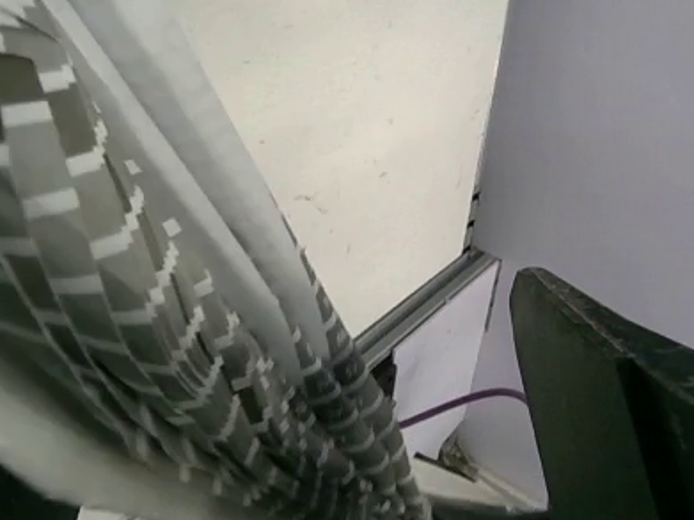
**Question:** What depth does the camera see the point at (448, 41) at in millimeters? Just the number.
**Answer:** 465

**Question:** The point at (586, 251): how much farther than the point at (691, 371) in millimeters? Just the number.
**Answer:** 559

**Question:** I wonder if the point at (652, 492) is further away from the camera than the point at (464, 416).
**Answer:** no

**Question:** The point at (586, 251) is how far from the point at (464, 416) in millimeters? Just the number.
**Answer:** 286

**Question:** What is the Euclidean distance between the point at (455, 139) and the point at (533, 442) in millimeters? Just the number.
**Answer:** 413

